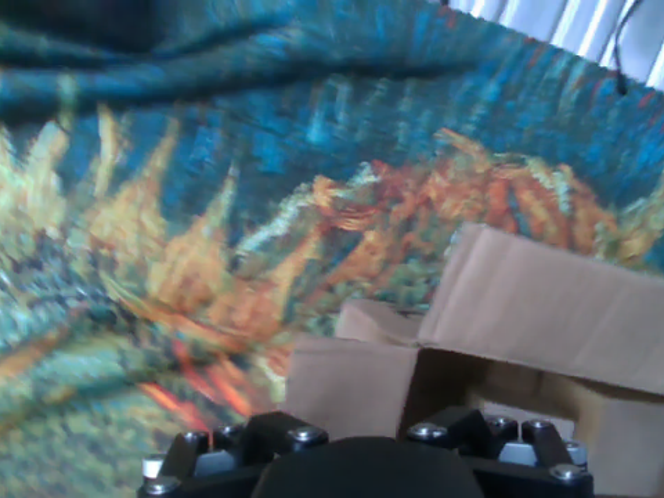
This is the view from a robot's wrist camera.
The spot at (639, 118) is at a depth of 0.415 m.
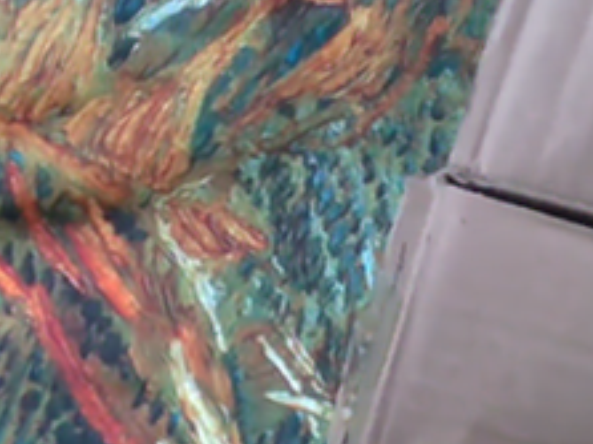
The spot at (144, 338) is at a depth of 0.407 m.
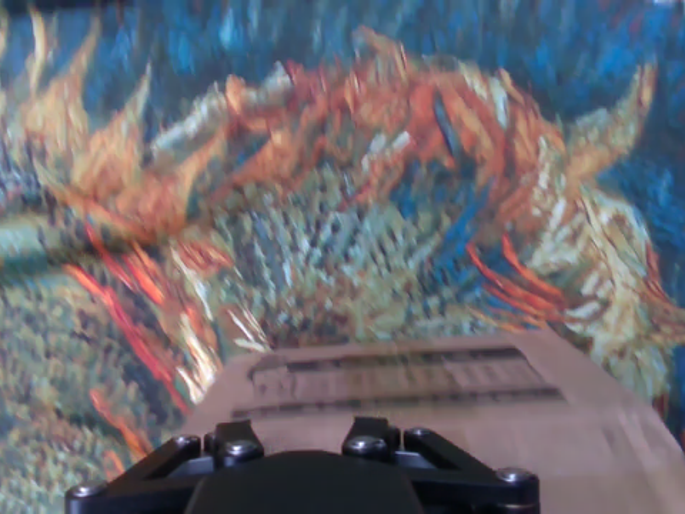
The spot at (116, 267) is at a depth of 0.392 m.
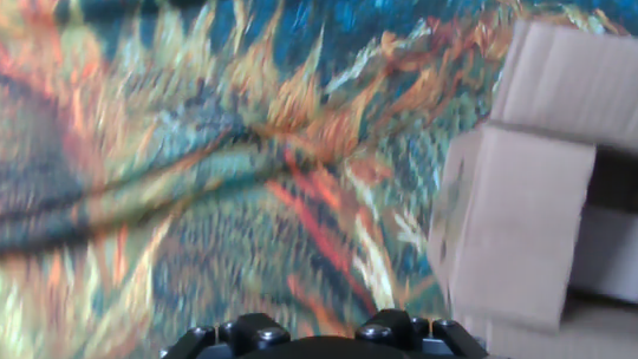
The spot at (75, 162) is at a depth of 0.462 m.
